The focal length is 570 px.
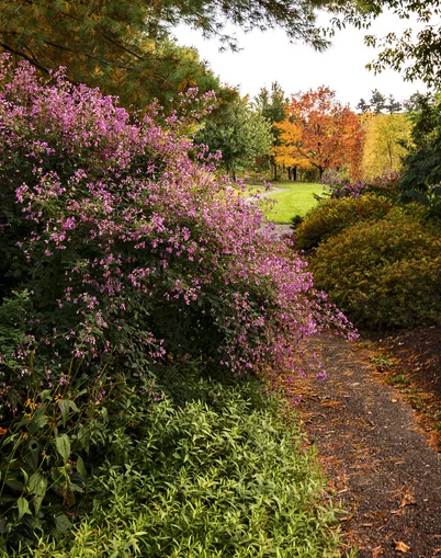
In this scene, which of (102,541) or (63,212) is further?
(63,212)

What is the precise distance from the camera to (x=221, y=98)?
8210 millimetres

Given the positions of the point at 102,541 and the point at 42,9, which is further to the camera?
the point at 42,9

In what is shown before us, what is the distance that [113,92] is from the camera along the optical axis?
309 inches

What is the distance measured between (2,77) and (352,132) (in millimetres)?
33860

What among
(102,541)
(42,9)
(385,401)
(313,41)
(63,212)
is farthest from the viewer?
(313,41)

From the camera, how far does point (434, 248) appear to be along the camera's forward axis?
8099 millimetres

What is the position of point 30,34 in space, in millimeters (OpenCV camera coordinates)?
(-2323, -2987, 7010)

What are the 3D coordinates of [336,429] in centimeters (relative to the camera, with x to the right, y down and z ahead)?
(94, 122, 467)

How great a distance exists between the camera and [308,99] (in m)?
35.7

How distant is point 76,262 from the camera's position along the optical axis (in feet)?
12.0

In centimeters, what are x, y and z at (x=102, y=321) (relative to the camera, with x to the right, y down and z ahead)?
(-73, 26, 354)

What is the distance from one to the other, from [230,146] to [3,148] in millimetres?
27173

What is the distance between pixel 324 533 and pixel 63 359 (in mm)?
1839

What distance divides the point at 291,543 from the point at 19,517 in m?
1.32

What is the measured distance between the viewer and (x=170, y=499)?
2.99 meters

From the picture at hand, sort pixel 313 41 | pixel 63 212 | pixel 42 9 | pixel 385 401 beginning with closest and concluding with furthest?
pixel 63 212, pixel 385 401, pixel 42 9, pixel 313 41

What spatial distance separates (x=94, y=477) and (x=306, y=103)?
116ft

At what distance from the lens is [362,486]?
382cm

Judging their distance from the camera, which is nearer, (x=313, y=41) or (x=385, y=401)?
(x=385, y=401)

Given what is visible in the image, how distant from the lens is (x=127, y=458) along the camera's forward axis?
10.9 ft

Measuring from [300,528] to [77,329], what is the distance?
173cm

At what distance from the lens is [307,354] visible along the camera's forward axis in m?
6.21
